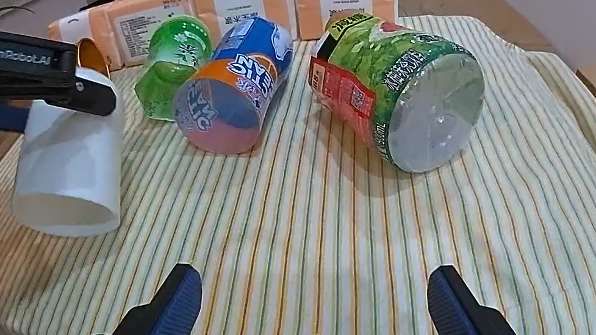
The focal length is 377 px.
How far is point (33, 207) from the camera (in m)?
0.18
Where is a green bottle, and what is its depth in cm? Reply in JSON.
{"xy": [399, 91], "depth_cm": 18.9}
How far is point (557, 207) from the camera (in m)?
0.20
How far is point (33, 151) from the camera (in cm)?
17.8
